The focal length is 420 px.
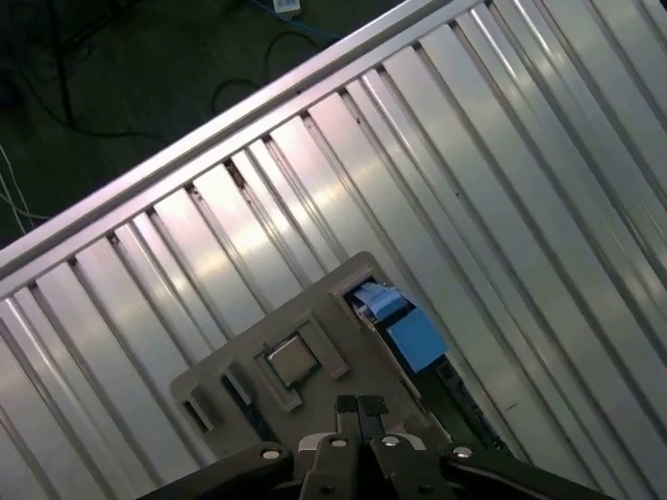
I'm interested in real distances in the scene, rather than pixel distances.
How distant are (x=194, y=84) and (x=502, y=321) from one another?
3.769ft

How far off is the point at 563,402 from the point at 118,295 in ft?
1.334

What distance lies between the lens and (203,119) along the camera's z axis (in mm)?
1206

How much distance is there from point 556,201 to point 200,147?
324mm

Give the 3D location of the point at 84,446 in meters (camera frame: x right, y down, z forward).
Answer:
(-0.212, 0.165, 0.352)

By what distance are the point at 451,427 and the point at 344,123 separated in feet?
0.871

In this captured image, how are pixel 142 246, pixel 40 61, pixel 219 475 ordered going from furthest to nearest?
pixel 40 61 > pixel 142 246 > pixel 219 475

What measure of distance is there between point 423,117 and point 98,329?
1.125 feet

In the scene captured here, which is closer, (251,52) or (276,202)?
(276,202)

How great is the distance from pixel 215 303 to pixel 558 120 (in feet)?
1.157

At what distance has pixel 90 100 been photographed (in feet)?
3.915

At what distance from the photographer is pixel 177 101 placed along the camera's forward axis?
3.948 feet

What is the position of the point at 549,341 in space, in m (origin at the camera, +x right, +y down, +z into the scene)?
(0.199, 0.079, 0.373)

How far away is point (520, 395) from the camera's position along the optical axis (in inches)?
14.48

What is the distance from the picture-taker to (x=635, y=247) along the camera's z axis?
376mm

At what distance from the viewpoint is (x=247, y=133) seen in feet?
1.196

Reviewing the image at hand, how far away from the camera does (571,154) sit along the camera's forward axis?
37.7 centimetres

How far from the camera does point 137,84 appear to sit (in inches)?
47.20

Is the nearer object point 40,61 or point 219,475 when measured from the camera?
point 219,475

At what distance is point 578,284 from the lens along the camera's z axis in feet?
1.223

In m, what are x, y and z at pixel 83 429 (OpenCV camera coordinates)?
(-0.213, 0.151, 0.353)

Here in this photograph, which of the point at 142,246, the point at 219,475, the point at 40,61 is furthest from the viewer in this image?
the point at 40,61

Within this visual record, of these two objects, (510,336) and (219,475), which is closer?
(219,475)
